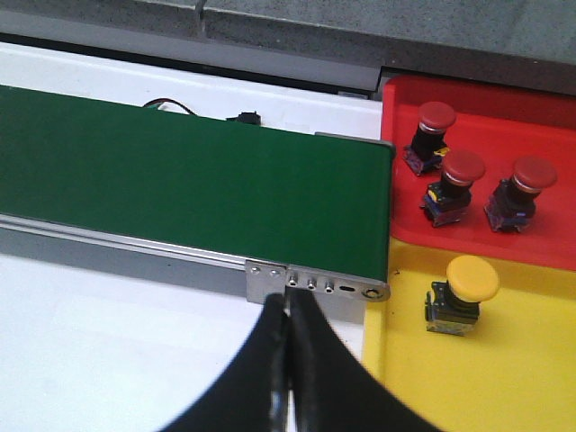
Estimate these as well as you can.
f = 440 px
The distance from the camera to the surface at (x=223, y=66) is 58.9 cm.
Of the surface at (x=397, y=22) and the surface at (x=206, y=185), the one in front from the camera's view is the surface at (x=206, y=185).
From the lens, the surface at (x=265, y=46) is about 54.0 cm away.
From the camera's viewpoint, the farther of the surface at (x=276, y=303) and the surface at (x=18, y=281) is the surface at (x=18, y=281).
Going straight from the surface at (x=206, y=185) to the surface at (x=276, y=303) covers 29.4 cm.
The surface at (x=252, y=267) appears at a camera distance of 34.9 cm.
